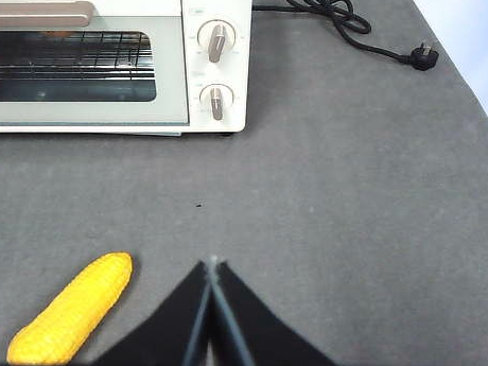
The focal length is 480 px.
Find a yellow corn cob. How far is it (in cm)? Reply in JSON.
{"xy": [50, 341], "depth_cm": 37.8}
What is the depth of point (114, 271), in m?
0.426
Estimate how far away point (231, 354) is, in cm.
9.6
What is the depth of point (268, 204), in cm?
52.2
